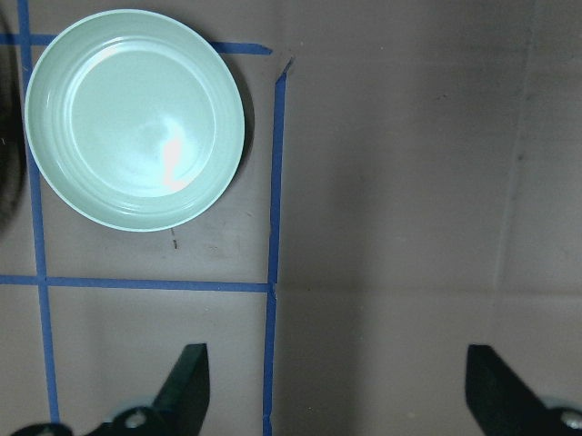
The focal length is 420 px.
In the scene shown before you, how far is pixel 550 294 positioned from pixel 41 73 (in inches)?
21.94

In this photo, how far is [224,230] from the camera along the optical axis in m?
0.43

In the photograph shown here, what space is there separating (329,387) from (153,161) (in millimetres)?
308

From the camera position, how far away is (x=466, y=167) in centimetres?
42.9

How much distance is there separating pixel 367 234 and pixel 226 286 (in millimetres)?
158

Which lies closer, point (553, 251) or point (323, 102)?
point (323, 102)

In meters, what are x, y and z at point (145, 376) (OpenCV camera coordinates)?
(-0.164, 0.175, 0.461)

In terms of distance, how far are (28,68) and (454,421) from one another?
58.2 cm

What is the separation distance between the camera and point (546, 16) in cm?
40.4

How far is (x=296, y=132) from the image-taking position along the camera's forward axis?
0.41m

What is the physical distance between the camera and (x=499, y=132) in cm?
42.3

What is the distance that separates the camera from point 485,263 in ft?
1.47

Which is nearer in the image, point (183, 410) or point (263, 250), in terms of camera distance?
point (183, 410)

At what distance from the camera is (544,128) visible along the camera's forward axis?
16.71 inches

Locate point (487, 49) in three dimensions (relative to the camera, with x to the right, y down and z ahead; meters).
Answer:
(0.187, -0.163, 0.408)

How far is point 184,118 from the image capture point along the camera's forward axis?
406mm

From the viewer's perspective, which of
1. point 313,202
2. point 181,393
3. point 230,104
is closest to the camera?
point 181,393

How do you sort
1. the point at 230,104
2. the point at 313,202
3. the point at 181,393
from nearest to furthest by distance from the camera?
the point at 181,393 → the point at 230,104 → the point at 313,202

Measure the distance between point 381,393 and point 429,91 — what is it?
0.33 meters

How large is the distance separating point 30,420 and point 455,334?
1.578ft

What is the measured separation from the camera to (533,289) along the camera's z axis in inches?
17.98

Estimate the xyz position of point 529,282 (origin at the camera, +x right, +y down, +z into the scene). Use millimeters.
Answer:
(254, 70, 455)

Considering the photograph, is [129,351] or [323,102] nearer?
[323,102]
